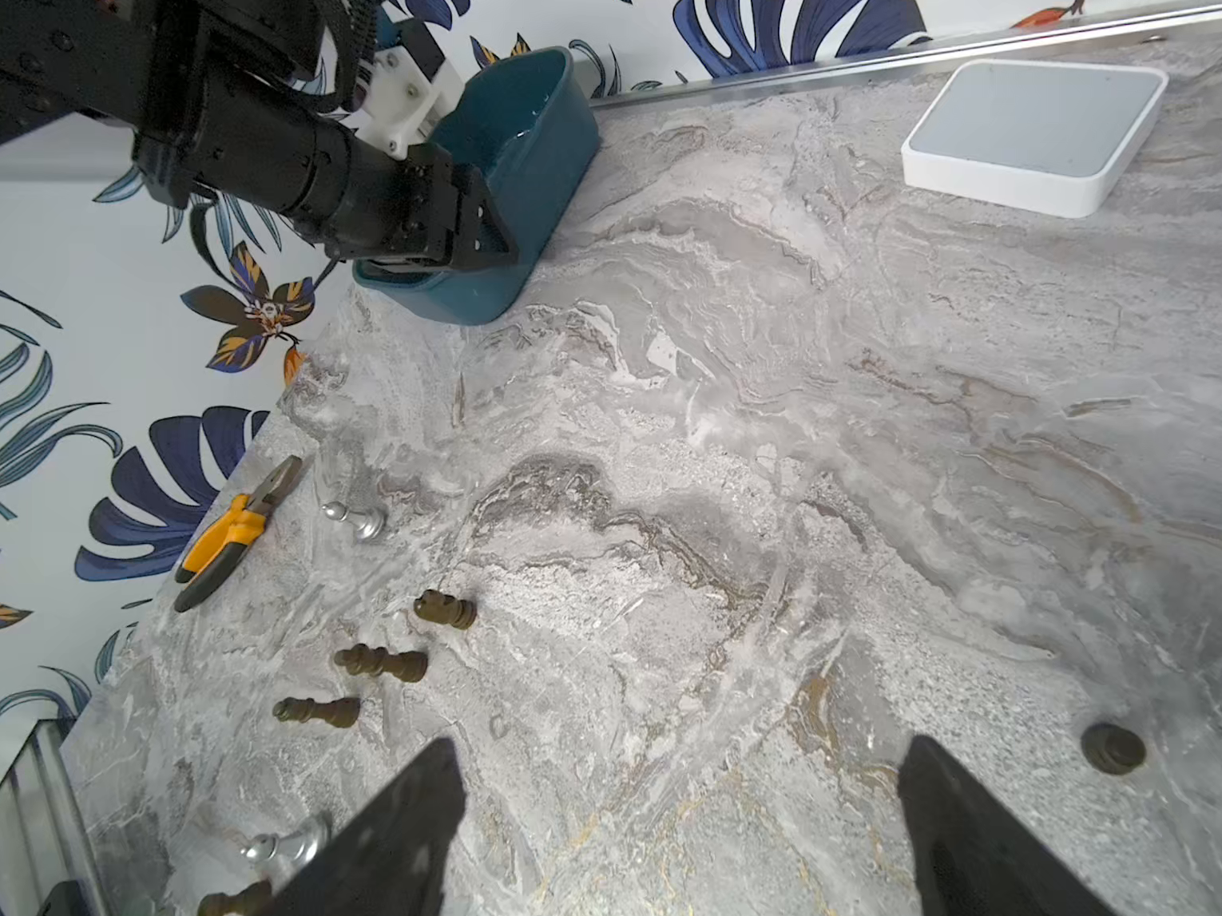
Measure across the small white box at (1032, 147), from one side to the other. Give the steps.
Physical span ≈ 8.2 cm
Edges: (1029, 209), (1038, 62)
Apparent span = √((1038 − 1029)² + (209 − 62)²) = 147 px
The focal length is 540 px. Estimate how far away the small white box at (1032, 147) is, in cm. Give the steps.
Distance = focal length × physical span ÷ apparent span = 540 × 8.2 ÷ 147 = 30.1 cm
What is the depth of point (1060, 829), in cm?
18.8
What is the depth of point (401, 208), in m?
0.347
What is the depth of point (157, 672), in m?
0.466
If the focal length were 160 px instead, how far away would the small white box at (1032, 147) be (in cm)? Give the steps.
Distance = focal length × physical span ÷ apparent span = 160 × 8.2 ÷ 147 = 8.9 cm
